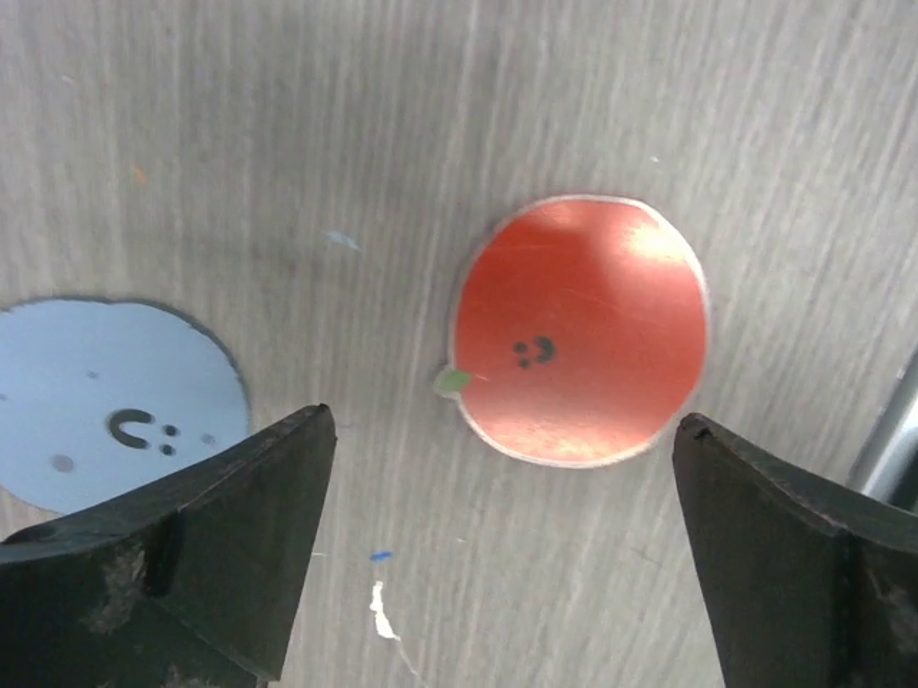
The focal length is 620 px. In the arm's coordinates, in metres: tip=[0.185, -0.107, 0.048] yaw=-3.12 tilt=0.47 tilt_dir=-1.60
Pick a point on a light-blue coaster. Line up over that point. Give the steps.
Light-blue coaster: at (101, 393)
Spot straight below the gripper: (499, 356)
Gap right in the image: about -0.120 m
Gap up in the image: about -0.008 m
Image right, in the arm's axes = (cos(yaw), sin(yaw)) = (cos(-3.12), sin(-3.12)) = (-1.000, -0.022)
Image up, in the arm's axes = (-sin(yaw), cos(yaw)) = (0.022, -1.000)
Move = gap right * image right + gap up * image up = -0.120 * (-1.000, -0.022) + (-0.008) * (0.022, -1.000) = (0.120, 0.011) m
Target = tip + move = (0.185, -0.107) + (0.120, 0.011) = (0.305, -0.096) m
Length of the move = sqrt(0.120^2 + 0.011^2) = 0.121 m
Lined up before moving (within 0.02 m)? 0.121 >= 0.02, so no
